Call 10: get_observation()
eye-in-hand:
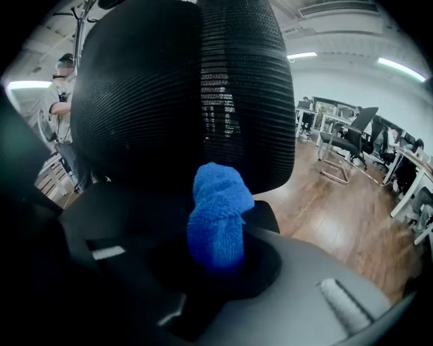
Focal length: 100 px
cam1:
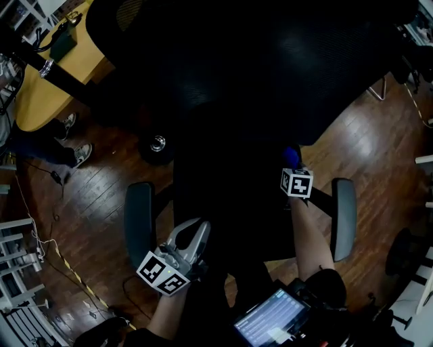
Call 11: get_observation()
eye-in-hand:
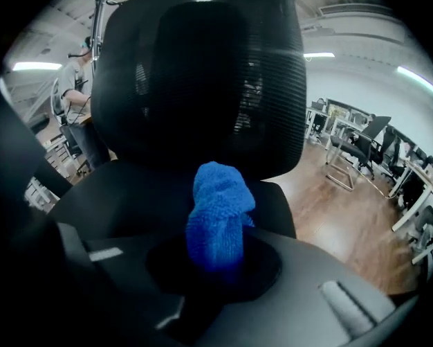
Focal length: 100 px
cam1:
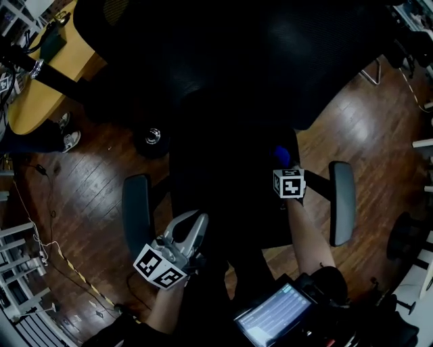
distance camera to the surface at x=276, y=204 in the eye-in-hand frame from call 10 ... 73.9 centimetres.
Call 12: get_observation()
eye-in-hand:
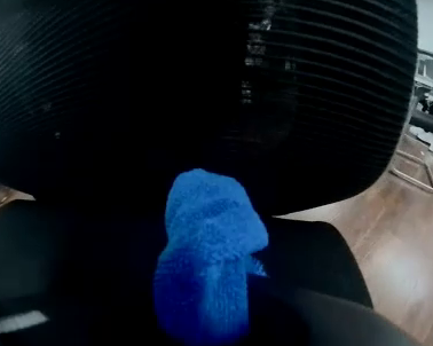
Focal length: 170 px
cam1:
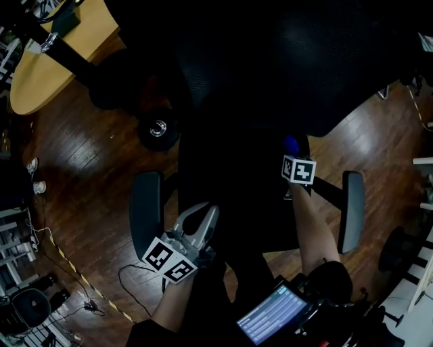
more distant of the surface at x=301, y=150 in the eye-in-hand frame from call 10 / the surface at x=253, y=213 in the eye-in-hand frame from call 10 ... The surface at x=301, y=150 in the eye-in-hand frame from call 10.
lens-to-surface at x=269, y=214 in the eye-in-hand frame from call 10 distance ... 12.9 centimetres.
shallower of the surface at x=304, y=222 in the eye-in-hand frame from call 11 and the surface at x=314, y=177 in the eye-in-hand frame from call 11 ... The surface at x=304, y=222 in the eye-in-hand frame from call 11.
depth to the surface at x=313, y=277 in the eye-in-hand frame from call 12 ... 10.1 centimetres.
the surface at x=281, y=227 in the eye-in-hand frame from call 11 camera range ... 11.7 centimetres.
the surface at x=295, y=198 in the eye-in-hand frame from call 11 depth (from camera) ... 76.9 centimetres.
